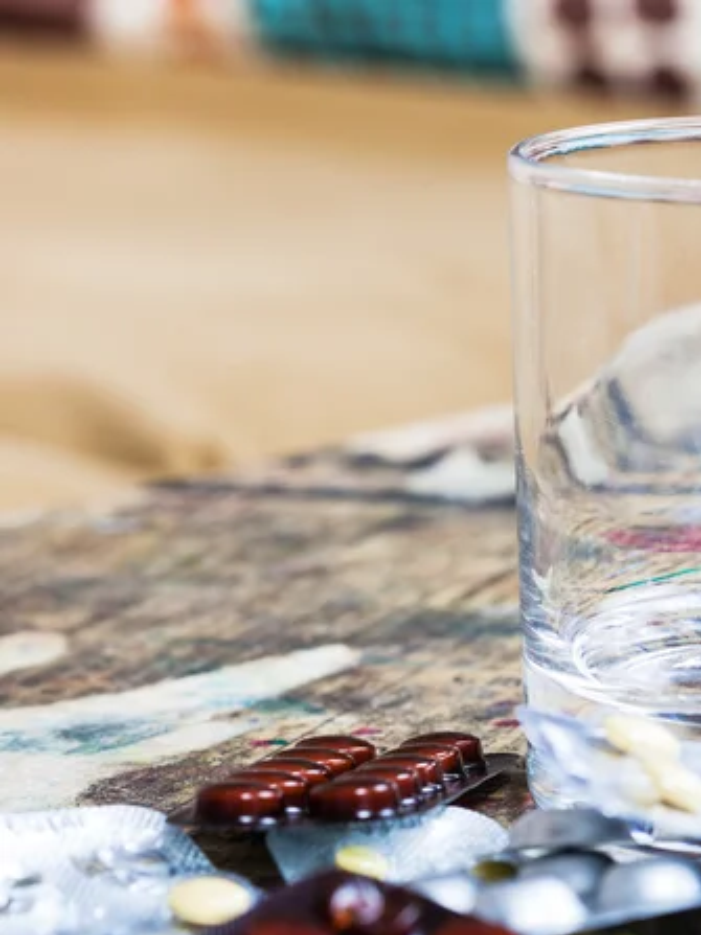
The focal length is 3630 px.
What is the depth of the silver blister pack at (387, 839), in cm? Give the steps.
Endpoints: (271, 859), (507, 834)
True size ≈ 3.3 cm
Size in the image = sqrt((507 - 271)^2 + (859 - 834)^2) = 237 px
Depth = focal length * true size / size in the image = 3630 * 3.3 / 237 = 50.5 cm
